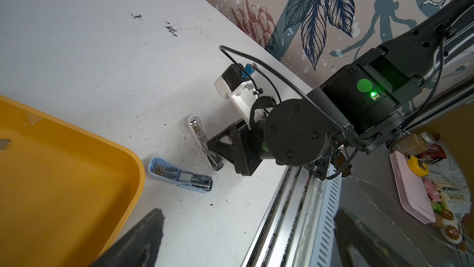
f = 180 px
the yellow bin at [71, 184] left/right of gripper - left
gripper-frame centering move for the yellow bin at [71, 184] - 244mm left and 101mm down
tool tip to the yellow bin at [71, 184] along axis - 120mm
